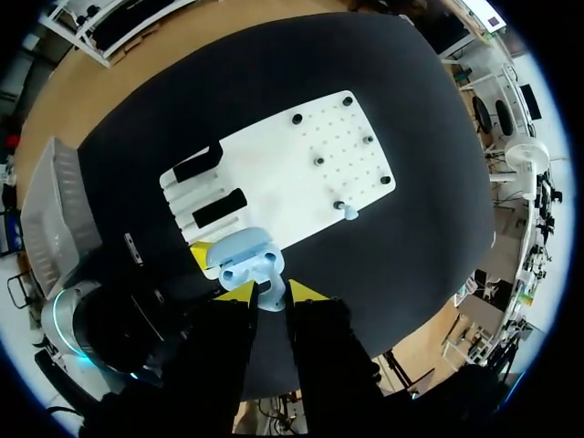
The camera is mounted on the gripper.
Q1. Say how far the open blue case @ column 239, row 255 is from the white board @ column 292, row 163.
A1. 5.7 inches

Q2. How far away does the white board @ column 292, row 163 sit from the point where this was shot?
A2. 9.2 inches

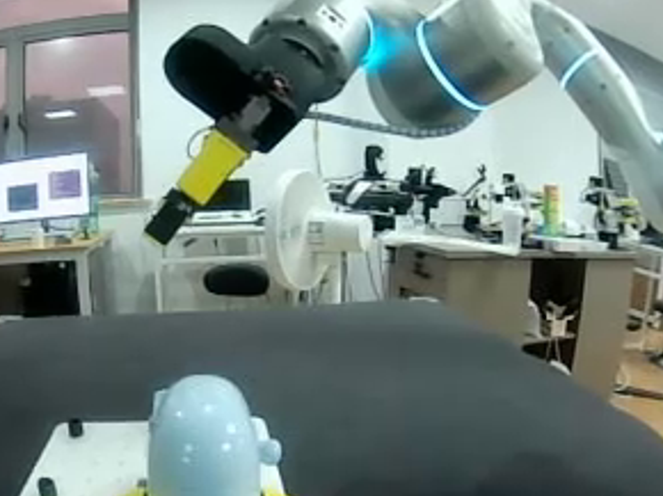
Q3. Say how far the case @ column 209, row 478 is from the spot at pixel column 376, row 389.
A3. 14.0 inches

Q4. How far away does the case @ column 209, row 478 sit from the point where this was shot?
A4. 3.3 inches

